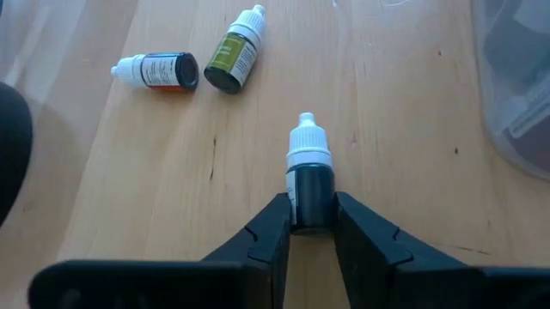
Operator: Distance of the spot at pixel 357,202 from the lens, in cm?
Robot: 9.5 cm.
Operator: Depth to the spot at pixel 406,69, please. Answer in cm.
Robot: 11.2 cm from the camera.
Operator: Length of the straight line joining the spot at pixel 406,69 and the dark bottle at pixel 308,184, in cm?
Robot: Estimated: 6.4 cm.
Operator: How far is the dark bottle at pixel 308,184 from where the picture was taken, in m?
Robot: 0.092 m.
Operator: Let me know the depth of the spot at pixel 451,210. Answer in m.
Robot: 0.092 m.
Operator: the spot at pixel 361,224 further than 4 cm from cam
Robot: Yes
